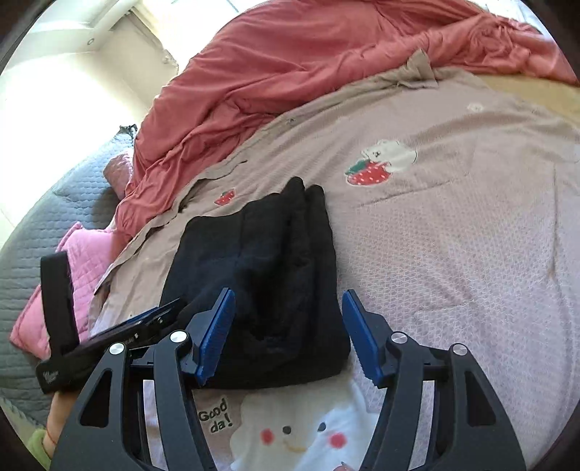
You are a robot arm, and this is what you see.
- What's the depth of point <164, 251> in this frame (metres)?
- about 0.457 m
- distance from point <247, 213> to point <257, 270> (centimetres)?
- about 9.0 cm
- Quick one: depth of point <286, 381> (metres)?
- about 0.138 m
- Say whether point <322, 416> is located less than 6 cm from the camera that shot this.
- nope
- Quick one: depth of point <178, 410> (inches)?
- about 1.6 in
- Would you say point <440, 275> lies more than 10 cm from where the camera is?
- yep
